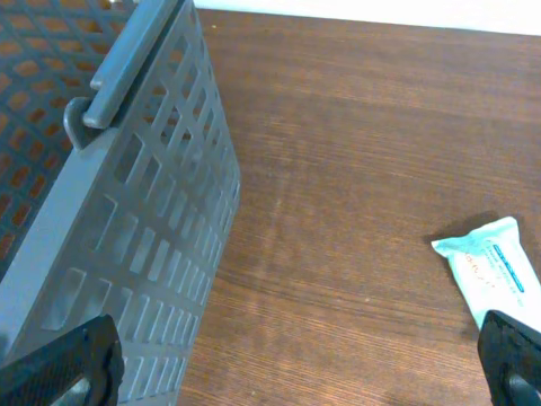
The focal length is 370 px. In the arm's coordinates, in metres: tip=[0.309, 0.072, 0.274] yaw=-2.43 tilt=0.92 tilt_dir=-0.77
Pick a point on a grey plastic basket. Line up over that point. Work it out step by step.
Grey plastic basket: at (124, 229)
Spot straight below the gripper: (336, 370)
Error right in the picture ≈ -0.104 m
Error up in the picture ≈ 0.062 m
Picture right, in the arm's axes = (cos(yaw), sin(yaw)) = (cos(-2.43), sin(-2.43)) = (-0.757, -0.653)
Picture up, in the arm's axes = (-sin(yaw), cos(yaw)) = (0.653, -0.757)
Move = error right · picture right + error up · picture up = -0.104 · (-0.757, -0.653) + 0.062 · (0.653, -0.757) = (0.119, 0.021) m
Goal = tip + move = (0.309, 0.072) + (0.119, 0.021) = (0.428, 0.093) m
Length of the move = √(0.119² + 0.021²) = 0.121 m
Lined up already (within 0.02 m)? 0.121 ≥ 0.02, so no
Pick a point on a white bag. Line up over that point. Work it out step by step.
White bag: at (493, 270)
Spot straight below the gripper: (336, 370)
Error right in the picture ≈ 0.152 m
Error up in the picture ≈ 0.086 m
Picture right, in the arm's axes = (cos(yaw), sin(yaw)) = (cos(-2.43), sin(-2.43)) = (-0.757, -0.653)
Picture up, in the arm's axes = (-sin(yaw), cos(yaw)) = (0.653, -0.757)
Move = error right · picture right + error up · picture up = 0.152 · (-0.757, -0.653) + 0.086 · (0.653, -0.757) = (-0.059, -0.164) m
Goal = tip + move = (0.309, 0.072) + (-0.059, -0.164) = (0.250, -0.092) m
Length of the move = √((-0.059)² + (-0.164)²) = 0.174 m
Lined up already (within 0.02 m)? 0.174 ≥ 0.02, so no
